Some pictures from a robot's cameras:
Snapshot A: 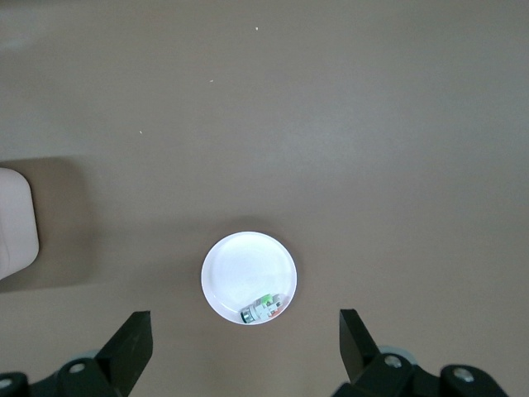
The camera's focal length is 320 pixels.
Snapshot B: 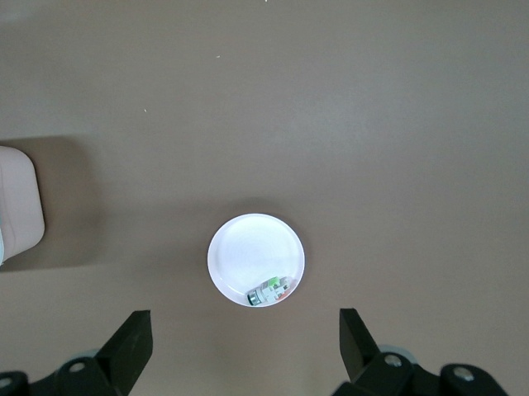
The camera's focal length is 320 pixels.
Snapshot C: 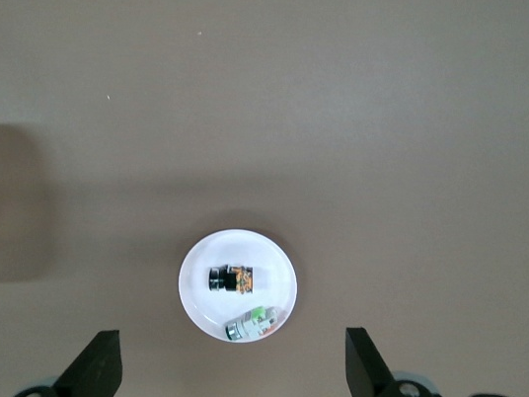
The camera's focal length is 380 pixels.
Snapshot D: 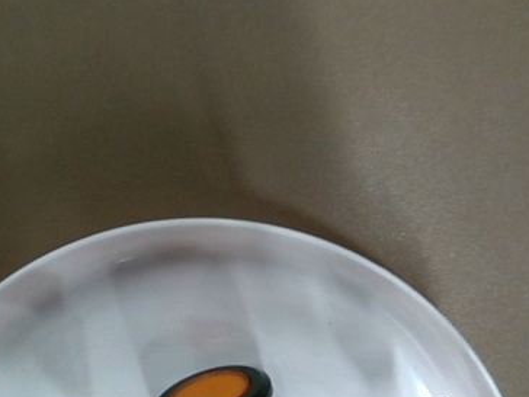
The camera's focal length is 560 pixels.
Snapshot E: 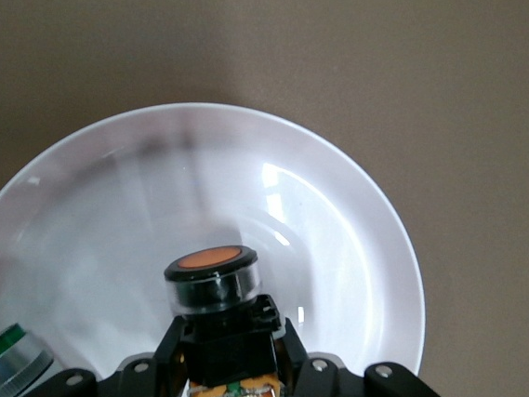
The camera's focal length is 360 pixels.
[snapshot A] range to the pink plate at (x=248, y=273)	63.0 centimeters
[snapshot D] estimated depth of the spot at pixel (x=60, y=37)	16.3 centimeters
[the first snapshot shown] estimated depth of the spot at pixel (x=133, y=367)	13.2 centimeters
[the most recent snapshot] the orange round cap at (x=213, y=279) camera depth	12.2 centimeters
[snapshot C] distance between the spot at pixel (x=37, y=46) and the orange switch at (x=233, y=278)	45.7 centimeters
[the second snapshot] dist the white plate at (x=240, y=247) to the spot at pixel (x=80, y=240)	31.9 centimeters
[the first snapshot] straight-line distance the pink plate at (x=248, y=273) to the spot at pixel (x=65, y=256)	36.9 centimeters
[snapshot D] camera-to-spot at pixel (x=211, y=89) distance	16.3 centimeters
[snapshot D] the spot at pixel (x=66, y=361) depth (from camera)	16.9 centimeters
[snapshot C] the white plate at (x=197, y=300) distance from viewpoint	61.4 centimeters
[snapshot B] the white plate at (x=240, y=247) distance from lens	61.9 centimeters
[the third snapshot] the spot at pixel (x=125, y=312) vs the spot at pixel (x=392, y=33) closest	the spot at pixel (x=392, y=33)
